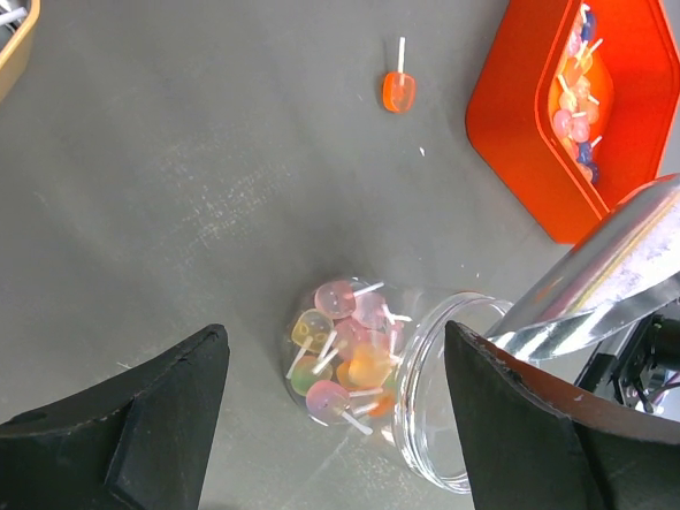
What is the separation between the fingertips and the orange tray at (636, 75)? (Unit: cm) Just the number.
45

